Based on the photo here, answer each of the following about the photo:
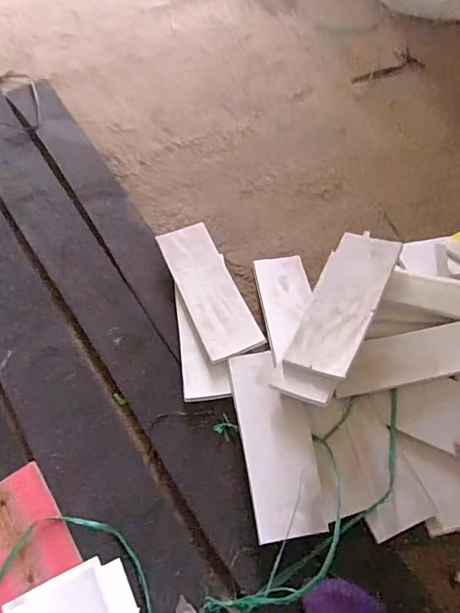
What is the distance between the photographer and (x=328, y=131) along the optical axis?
1202 mm

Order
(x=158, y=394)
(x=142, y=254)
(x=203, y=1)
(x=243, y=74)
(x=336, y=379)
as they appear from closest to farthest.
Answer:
(x=336, y=379) < (x=158, y=394) < (x=142, y=254) < (x=243, y=74) < (x=203, y=1)

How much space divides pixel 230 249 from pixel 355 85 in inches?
26.65

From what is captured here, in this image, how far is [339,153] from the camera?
1147 mm

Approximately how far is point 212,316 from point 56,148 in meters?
0.634

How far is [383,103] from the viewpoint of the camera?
1222 mm

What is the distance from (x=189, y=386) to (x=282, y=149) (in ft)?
2.258

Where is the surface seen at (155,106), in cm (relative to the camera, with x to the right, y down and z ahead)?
(-19.5, -51.9, 123.2)

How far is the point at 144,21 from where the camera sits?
1419 mm

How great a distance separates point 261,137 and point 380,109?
0.317 m

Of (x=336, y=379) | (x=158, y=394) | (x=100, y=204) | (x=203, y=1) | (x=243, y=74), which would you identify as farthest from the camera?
(x=203, y=1)

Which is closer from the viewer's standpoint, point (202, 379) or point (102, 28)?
point (202, 379)

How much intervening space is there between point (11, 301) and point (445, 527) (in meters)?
0.796

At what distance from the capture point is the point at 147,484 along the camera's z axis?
0.711 m

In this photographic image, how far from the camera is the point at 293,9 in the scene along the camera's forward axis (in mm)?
1512

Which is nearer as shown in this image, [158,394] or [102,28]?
[158,394]

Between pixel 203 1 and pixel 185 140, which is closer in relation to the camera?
pixel 185 140

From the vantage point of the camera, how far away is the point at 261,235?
1.028 metres

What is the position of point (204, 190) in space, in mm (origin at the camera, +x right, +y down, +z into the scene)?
(-58, -265, 1085)

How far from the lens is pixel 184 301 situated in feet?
2.802

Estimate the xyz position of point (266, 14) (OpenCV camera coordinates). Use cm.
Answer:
(11.4, -92.1, 149.2)

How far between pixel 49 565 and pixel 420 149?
1091 mm

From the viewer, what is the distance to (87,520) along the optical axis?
68.1cm
